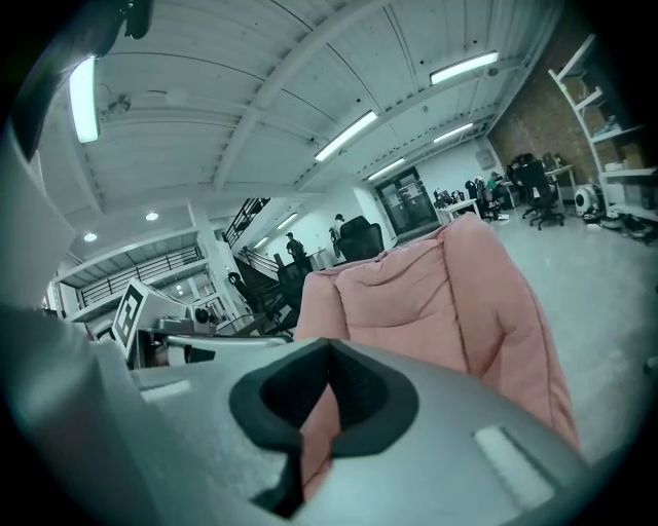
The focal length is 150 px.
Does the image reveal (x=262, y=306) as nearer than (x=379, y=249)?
No

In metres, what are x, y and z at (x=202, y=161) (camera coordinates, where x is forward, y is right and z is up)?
(1.755, -2.006, 1.622)

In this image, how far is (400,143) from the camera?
3.598m

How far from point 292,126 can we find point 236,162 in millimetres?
1160

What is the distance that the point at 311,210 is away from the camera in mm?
5233

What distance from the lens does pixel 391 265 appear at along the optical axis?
46.9cm

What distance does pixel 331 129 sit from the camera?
2402mm

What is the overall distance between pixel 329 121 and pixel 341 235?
2.208m

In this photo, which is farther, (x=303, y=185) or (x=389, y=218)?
(x=389, y=218)

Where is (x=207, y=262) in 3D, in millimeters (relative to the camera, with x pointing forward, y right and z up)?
(1788, -1662, 29)

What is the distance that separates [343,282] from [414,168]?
6.053 m

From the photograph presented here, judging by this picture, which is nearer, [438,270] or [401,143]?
[438,270]

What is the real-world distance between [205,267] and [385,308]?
8.596ft

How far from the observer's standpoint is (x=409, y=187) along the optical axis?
4856 millimetres

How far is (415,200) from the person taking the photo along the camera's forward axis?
4908 mm

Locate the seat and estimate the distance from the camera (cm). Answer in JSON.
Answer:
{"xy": [433, 299], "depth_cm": 39.0}

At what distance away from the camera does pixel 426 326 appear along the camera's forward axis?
39.3cm

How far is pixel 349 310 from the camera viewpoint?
0.537 metres
